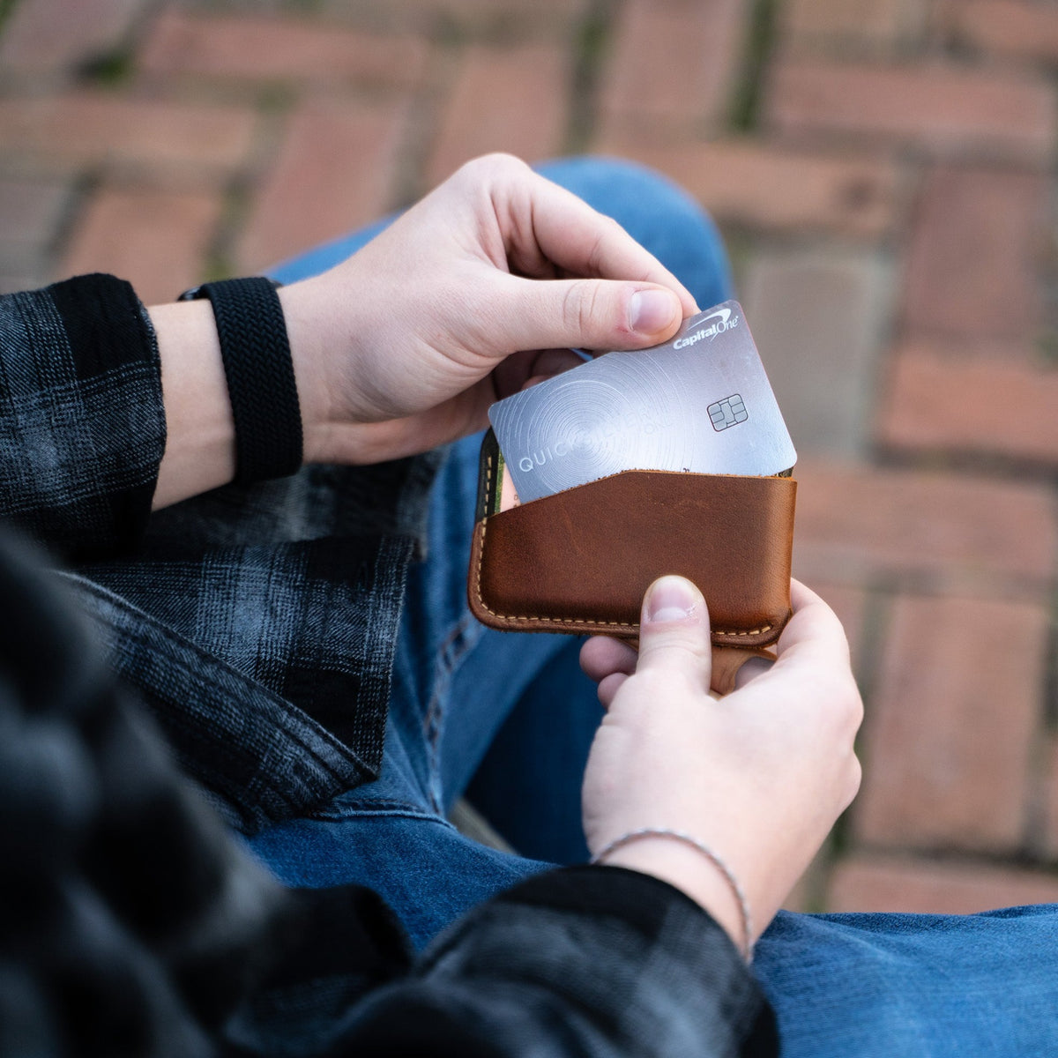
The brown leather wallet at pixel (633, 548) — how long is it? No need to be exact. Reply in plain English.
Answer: Taking its longest dimension, the brown leather wallet at pixel (633, 548) measures about 10 centimetres.
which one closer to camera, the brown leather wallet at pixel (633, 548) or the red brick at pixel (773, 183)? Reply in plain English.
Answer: Of the brown leather wallet at pixel (633, 548) and the red brick at pixel (773, 183), the lower depth value goes to the brown leather wallet.
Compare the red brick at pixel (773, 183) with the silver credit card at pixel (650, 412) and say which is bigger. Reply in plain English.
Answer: In actual size, the bigger of the silver credit card at pixel (650, 412) and the red brick at pixel (773, 183) is the red brick.
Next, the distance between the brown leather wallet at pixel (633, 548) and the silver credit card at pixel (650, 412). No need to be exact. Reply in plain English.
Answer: The brown leather wallet at pixel (633, 548) and the silver credit card at pixel (650, 412) are 5 centimetres apart.
